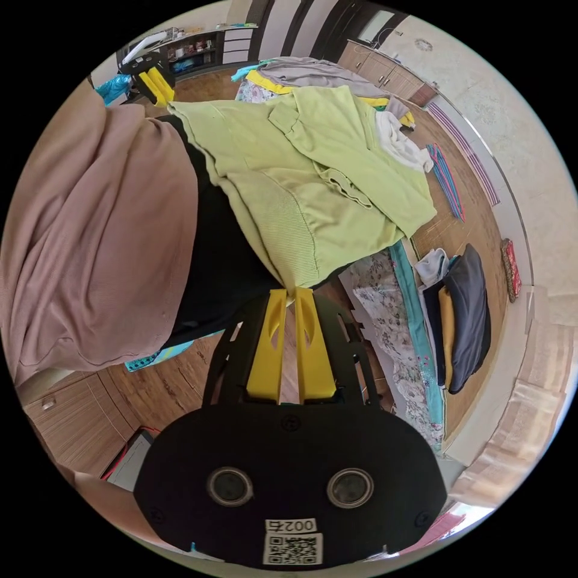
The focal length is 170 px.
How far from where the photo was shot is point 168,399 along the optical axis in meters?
0.79

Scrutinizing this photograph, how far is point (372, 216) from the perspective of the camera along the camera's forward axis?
14.17 inches

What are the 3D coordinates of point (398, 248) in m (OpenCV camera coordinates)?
(0.331, -0.132, 0.444)

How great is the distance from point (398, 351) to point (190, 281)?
2.620 ft

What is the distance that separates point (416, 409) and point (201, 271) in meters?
1.25

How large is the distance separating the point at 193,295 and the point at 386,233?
44.7cm

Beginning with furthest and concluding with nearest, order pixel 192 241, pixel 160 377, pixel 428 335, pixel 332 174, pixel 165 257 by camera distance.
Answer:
pixel 160 377
pixel 428 335
pixel 332 174
pixel 192 241
pixel 165 257

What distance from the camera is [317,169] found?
35.5 centimetres

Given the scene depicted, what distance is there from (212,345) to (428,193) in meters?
1.32

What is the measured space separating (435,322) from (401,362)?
37.1cm

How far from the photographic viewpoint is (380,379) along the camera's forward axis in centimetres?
109.8

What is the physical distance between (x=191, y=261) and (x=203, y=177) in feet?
0.46

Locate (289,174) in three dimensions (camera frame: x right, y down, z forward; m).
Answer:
(-0.003, -0.236, 0.293)

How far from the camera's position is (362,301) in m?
0.76

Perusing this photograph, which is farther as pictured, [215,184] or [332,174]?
[332,174]

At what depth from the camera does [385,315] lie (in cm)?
65.8

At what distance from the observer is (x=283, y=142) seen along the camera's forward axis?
12.70 inches

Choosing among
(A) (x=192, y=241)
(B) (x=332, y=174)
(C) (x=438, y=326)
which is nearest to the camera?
(A) (x=192, y=241)

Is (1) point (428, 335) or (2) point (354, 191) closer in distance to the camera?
(2) point (354, 191)

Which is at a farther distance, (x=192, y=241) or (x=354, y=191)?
(x=354, y=191)

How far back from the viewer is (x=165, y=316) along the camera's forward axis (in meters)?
0.18

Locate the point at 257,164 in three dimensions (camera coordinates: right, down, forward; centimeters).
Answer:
(-6.8, -26.0, 28.2)

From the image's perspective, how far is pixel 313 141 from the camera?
1.198ft
